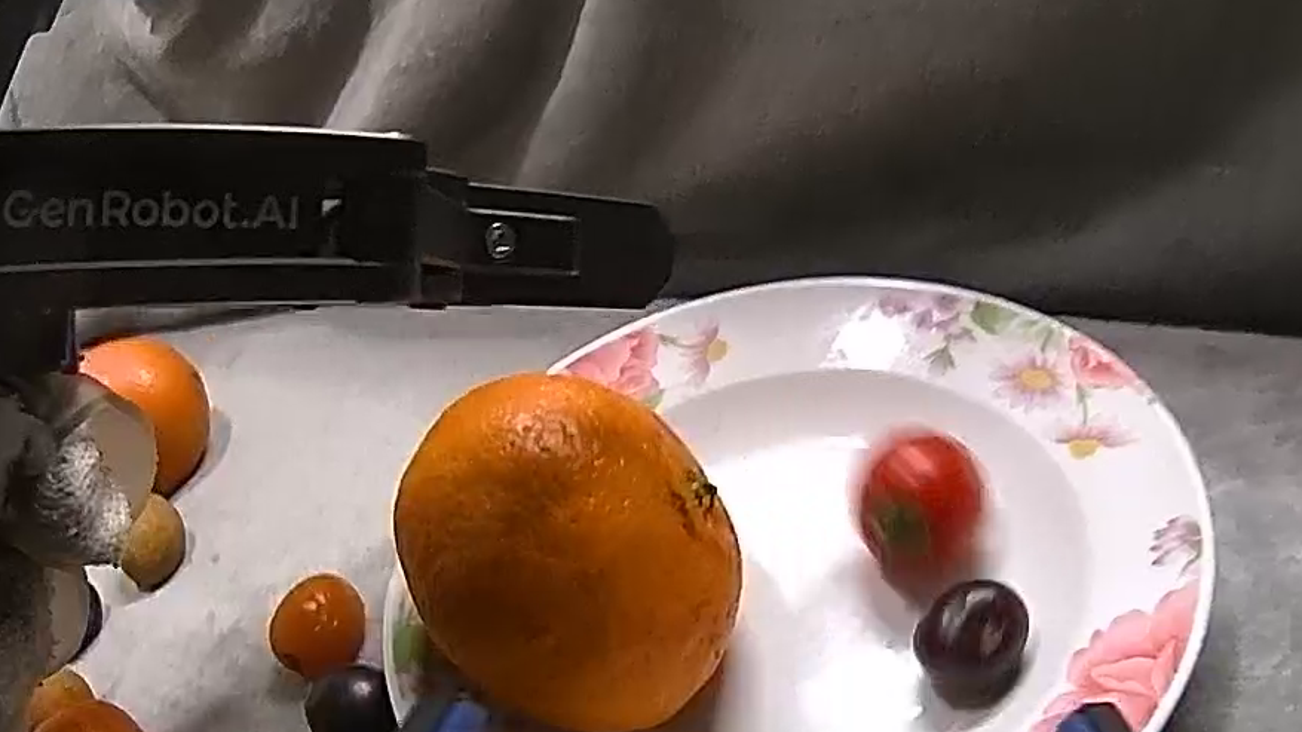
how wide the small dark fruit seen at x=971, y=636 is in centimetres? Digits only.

2.2

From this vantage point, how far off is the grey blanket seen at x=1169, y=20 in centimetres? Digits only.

21.2

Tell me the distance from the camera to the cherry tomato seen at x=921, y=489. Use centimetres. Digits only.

19.1

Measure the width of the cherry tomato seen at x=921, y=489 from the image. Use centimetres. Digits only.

2.7

